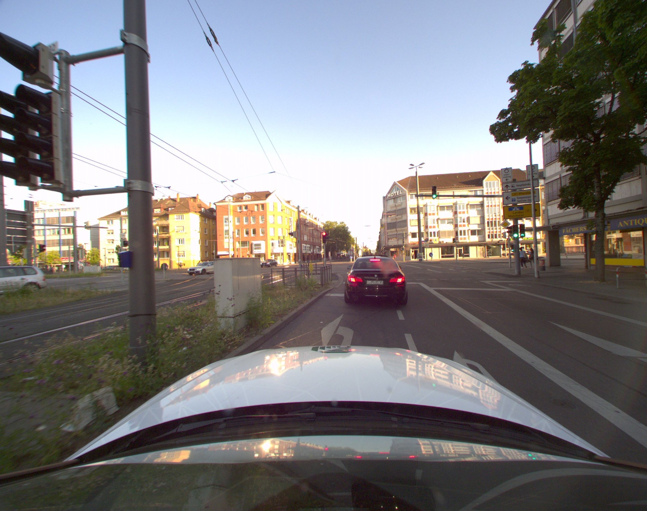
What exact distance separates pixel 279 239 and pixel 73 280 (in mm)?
38946

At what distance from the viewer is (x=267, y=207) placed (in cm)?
6345

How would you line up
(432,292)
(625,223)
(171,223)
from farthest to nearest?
(171,223) → (625,223) → (432,292)

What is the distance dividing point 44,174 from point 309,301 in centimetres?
582

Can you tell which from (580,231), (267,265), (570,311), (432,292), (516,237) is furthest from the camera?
(516,237)

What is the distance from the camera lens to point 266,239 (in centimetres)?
6327

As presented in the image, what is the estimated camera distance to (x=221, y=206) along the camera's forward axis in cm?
6361

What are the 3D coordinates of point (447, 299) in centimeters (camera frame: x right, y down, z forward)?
(398, 148, 803)

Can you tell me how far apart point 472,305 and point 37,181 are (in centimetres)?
910

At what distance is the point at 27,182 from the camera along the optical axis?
301 cm

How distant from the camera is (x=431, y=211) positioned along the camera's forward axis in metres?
57.0

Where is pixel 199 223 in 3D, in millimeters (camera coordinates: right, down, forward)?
(-36198, -8565, 68282)

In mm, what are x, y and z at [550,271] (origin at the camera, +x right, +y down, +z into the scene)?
(14805, 1117, 16084)

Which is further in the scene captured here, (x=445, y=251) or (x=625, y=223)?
(x=445, y=251)

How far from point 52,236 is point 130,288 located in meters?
106

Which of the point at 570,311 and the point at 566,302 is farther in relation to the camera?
the point at 566,302

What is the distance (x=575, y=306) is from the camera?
6.83 meters

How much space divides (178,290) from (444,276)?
52.5 ft

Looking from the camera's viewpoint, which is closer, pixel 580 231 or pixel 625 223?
pixel 625 223

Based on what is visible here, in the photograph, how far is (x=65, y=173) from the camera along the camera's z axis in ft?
9.98

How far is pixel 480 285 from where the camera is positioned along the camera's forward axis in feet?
37.7

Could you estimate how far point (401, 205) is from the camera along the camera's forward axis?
59.2 metres

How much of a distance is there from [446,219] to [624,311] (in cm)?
5560
